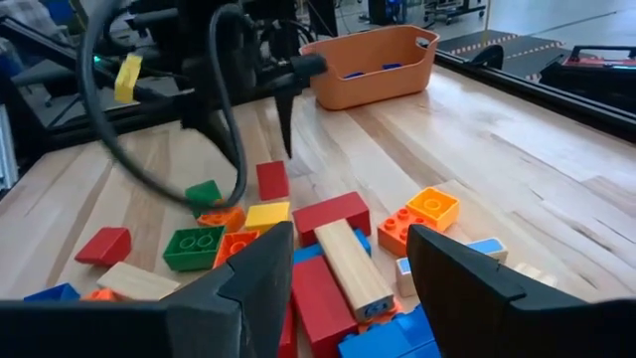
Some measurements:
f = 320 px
Suppose a bug flipped the camera feed horizontally. Would the blue block at [63, 292] then show up to the left or right of the orange studded block at [394, 228]?
Options: right | left
right
After turning the printed photo 180 degrees, which side of the green block at [193, 247] is the orange studded block at [394, 228] on, left or right?
Options: left | right
left
If a tool sweeps the green block at [193, 247] leftward in the camera image, does the green block at [193, 247] get closer to the blue block at [63, 292]?
Options: no | yes
yes
